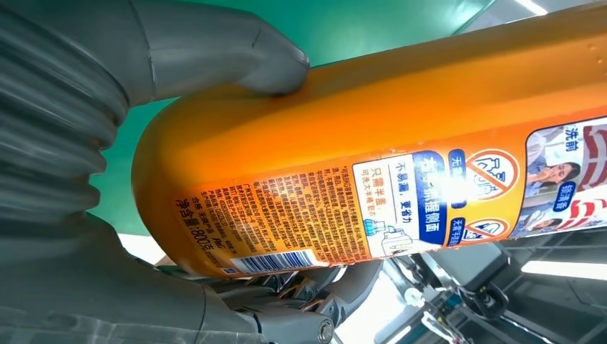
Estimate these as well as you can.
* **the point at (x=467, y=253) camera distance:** 1.109 m.
